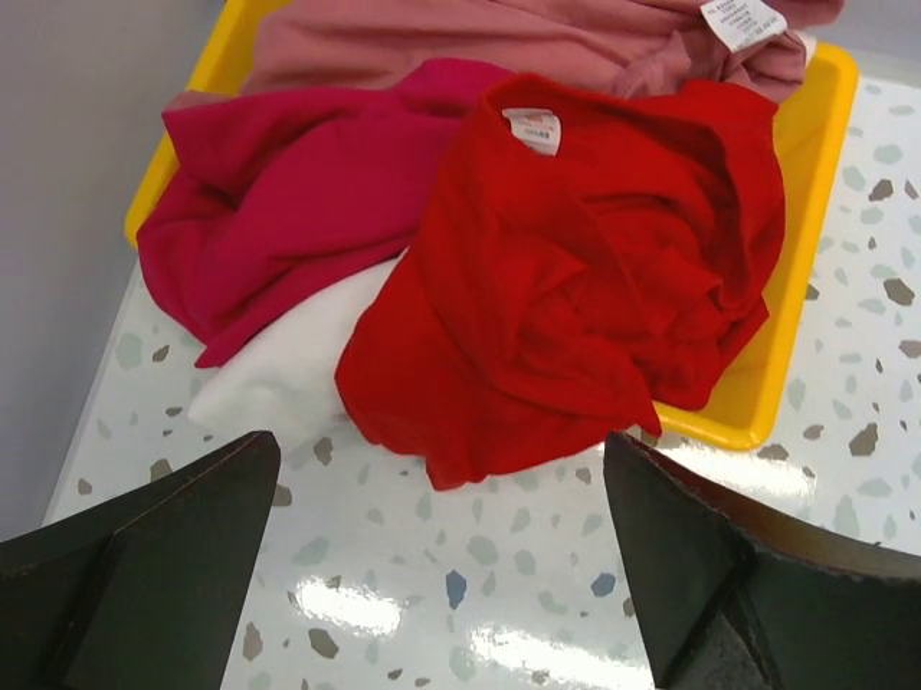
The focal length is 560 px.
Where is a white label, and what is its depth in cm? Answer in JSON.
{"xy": [536, 125], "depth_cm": 24.5}
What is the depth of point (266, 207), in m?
0.269
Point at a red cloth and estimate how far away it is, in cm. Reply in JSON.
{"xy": [577, 286], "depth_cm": 24.0}
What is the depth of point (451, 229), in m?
0.211
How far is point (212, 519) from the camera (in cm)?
10.8
